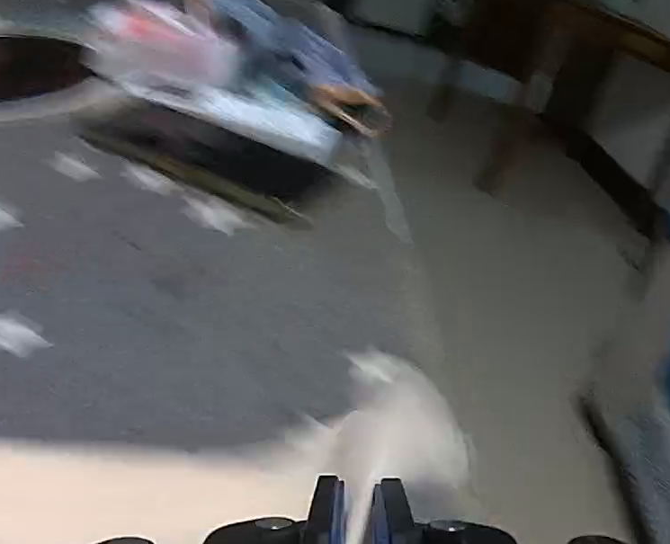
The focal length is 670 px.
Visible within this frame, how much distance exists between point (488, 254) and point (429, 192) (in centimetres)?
34.9

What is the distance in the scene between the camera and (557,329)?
1.660 metres

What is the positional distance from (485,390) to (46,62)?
3.714ft

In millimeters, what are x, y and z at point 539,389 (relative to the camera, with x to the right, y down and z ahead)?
(452, 257, 1419)

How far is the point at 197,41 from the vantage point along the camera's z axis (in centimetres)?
47.1

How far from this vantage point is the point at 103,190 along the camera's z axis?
325 mm

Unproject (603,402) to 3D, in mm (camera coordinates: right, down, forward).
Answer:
(548, 259, 1267)

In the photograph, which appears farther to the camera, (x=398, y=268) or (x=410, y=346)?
(x=398, y=268)

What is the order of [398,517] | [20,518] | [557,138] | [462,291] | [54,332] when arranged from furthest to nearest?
[557,138] > [462,291] > [54,332] > [20,518] > [398,517]

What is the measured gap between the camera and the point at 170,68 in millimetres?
468

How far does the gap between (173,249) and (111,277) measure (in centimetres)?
3.8

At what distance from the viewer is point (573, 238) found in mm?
2187

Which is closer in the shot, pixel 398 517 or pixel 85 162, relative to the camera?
pixel 398 517

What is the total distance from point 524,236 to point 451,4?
2.960m

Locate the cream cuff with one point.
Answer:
(403, 430)

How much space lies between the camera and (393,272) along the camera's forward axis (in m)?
0.337

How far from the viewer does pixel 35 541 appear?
0.157 m

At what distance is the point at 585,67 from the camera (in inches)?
119.78
